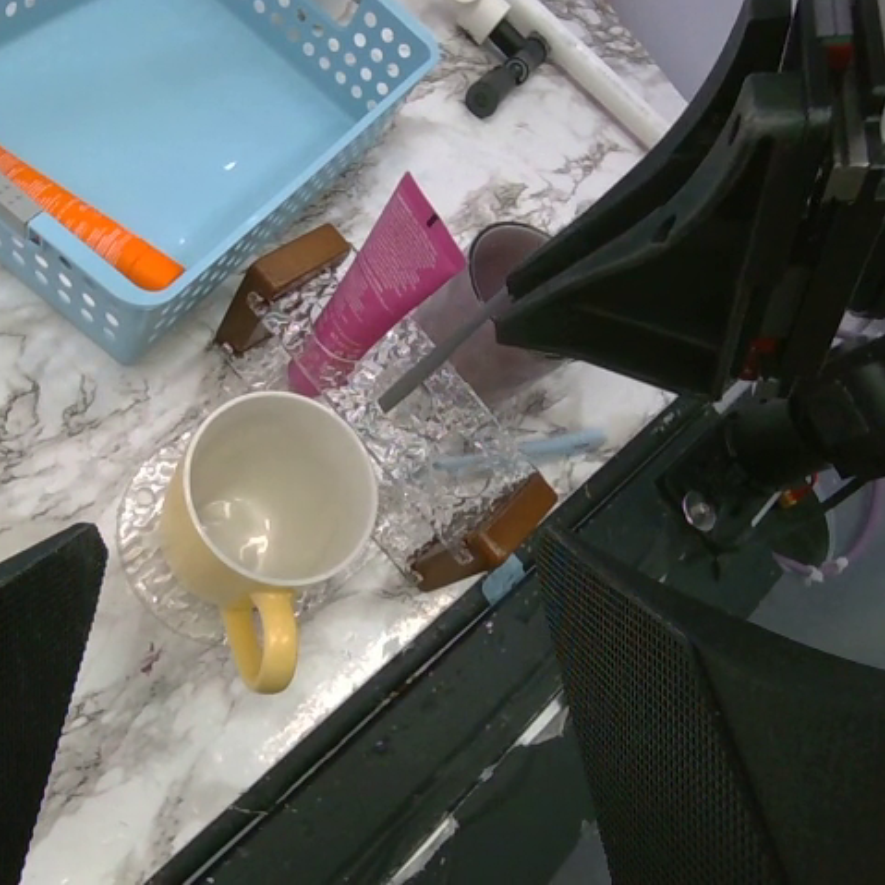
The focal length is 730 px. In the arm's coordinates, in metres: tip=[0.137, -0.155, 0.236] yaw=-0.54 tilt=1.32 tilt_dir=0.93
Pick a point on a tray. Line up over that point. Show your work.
Tray: at (194, 117)
Going straight down, the gripper lands at: (147, 674)
Gap right in the image ≈ -0.013 m (measured in the arm's xy plane; from this camera angle, the point appears right of the landing spot)
Gap up in the image ≈ 0.345 m
Image right, in the arm's axes = (cos(yaw), sin(yaw)) = (cos(-0.54), sin(-0.54)) = (0.858, -0.514)
Image up, in the arm's axes = (-sin(yaw), cos(yaw)) = (0.514, 0.858)
Move = gap right * image right + gap up * image up = -0.013 * (0.858, -0.514) + 0.345 * (0.514, 0.858) = (0.166, 0.303) m
Target = tip + move = (0.137, -0.155) + (0.166, 0.303) = (0.303, 0.148) m
Length of the move = sqrt(0.166^2 + 0.303^2) = 0.345 m
Lined up before the move (within 0.02 m)? 0.345 >= 0.02, so no
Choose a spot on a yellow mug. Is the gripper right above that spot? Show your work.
Yellow mug: at (268, 510)
Going straight down, the gripper lands at: (147, 674)
Gap right in the image ≈ 0.049 m
Gap up in the image ≈ 0.083 m
Image right, in the arm's axes = (cos(yaw), sin(yaw)) = (cos(-0.54), sin(-0.54)) = (0.858, -0.514)
Image up, in the arm's axes = (-sin(yaw), cos(yaw)) = (0.514, 0.858)
Move = gap right * image right + gap up * image up = 0.049 * (0.858, -0.514) + 0.083 * (0.514, 0.858) = (0.085, 0.046) m
Target = tip + move = (0.137, -0.155) + (0.085, 0.046) = (0.222, -0.109) m
Length of the move = sqrt(0.085^2 + 0.046^2) = 0.097 m
Lined up (within 0.02 m)? 0.097 >= 0.02, so no
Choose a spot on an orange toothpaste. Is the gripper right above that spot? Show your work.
Orange toothpaste: at (150, 270)
Going straight down, the gripper lands at: (147, 674)
Gap right in the image ≈ -0.028 m
Gap up in the image ≈ 0.202 m
Image right, in the arm's axes = (cos(yaw), sin(yaw)) = (cos(-0.54), sin(-0.54)) = (0.858, -0.514)
Image up, in the arm's axes = (-sin(yaw), cos(yaw)) = (0.514, 0.858)
Move = gap right * image right + gap up * image up = -0.028 * (0.858, -0.514) + 0.202 * (0.514, 0.858) = (0.080, 0.188) m
Target = tip + move = (0.137, -0.155) + (0.080, 0.188) = (0.217, 0.033) m
Length of the move = sqrt(0.080^2 + 0.188^2) = 0.204 m
Lined up (within 0.02 m)? 0.204 >= 0.02, so no
